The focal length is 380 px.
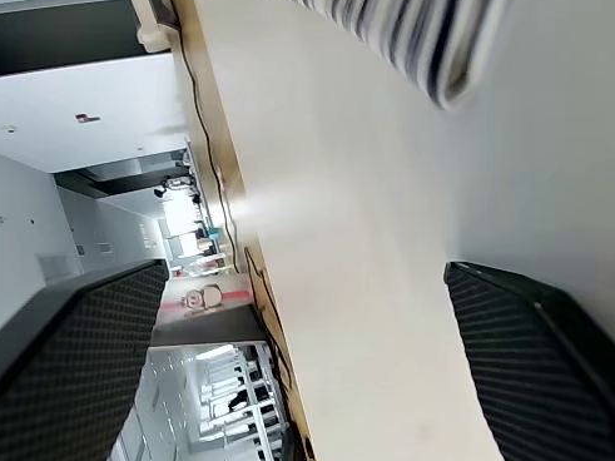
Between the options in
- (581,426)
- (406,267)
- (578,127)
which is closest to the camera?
(581,426)

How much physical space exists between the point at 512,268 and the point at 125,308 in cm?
8.8

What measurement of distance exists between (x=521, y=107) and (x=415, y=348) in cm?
8.6

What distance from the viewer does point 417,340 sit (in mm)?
130

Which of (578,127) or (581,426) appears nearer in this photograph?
(581,426)

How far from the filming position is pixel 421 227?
0.392 feet

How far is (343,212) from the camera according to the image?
0.17 metres

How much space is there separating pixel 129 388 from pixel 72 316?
25mm

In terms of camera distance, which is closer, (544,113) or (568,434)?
(568,434)

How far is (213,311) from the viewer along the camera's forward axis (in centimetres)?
64.0

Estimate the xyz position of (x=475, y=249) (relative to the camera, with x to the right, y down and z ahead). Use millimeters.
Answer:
(45, 5, 100)

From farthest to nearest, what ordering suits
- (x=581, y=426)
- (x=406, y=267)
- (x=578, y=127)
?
(x=406, y=267), (x=578, y=127), (x=581, y=426)

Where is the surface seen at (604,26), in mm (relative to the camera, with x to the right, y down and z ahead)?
(53, -36, 68)

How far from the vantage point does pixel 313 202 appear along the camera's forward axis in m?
0.19

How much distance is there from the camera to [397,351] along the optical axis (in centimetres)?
15.0

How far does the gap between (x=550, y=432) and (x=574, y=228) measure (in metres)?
0.04

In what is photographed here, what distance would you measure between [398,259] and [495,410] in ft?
0.19

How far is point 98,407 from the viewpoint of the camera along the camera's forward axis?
0.07 m

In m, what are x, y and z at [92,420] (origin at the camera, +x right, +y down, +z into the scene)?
(-0.038, 0.034, 0.066)

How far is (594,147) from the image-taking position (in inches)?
2.90

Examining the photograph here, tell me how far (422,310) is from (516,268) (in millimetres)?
38

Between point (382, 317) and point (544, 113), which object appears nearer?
point (544, 113)

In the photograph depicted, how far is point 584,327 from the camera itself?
0.06 metres
